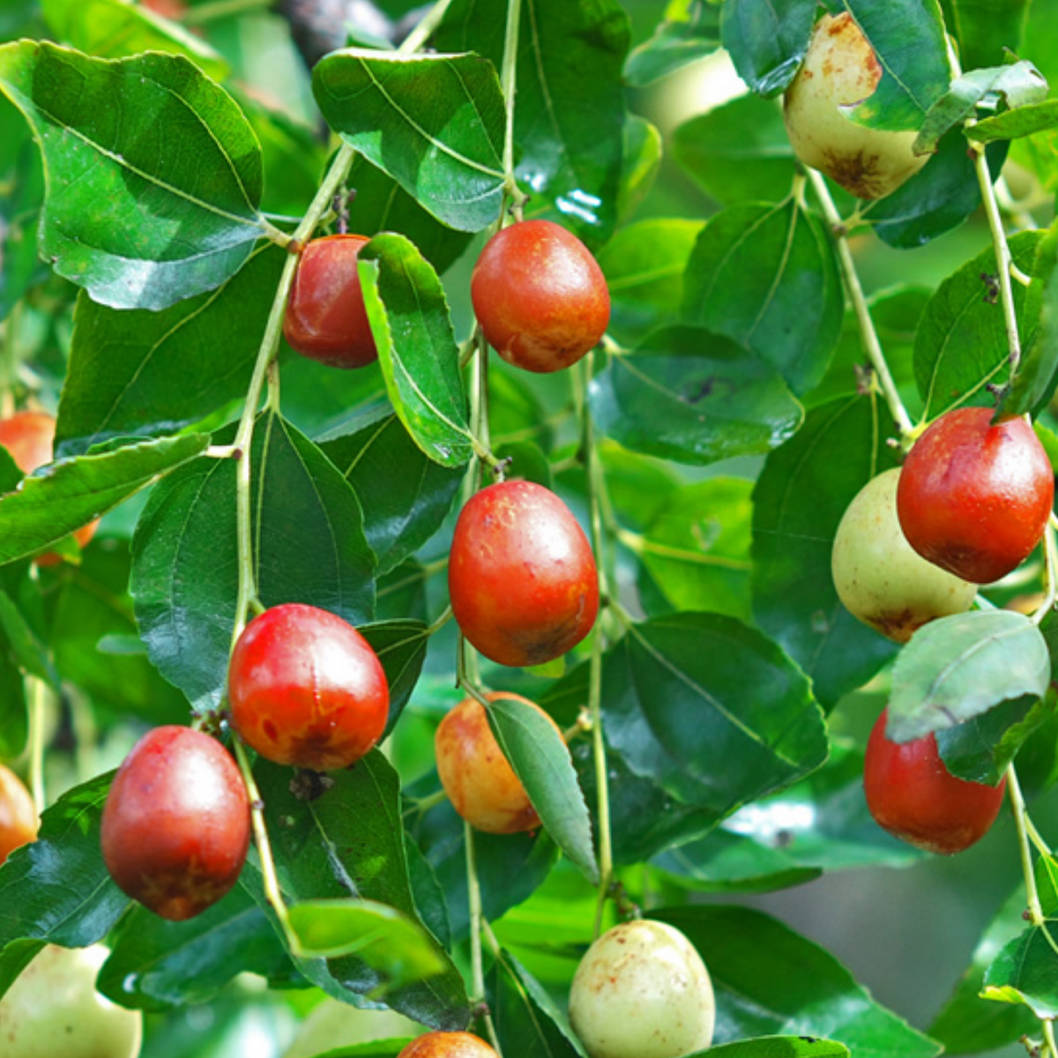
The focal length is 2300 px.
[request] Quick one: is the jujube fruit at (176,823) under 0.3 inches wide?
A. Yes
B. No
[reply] B. No
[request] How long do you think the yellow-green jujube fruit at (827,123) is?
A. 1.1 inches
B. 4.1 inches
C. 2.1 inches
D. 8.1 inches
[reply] A. 1.1 inches
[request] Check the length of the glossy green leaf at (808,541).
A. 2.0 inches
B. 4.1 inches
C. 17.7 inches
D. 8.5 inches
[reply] A. 2.0 inches
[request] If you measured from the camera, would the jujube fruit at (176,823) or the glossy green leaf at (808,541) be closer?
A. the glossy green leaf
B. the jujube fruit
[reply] B. the jujube fruit
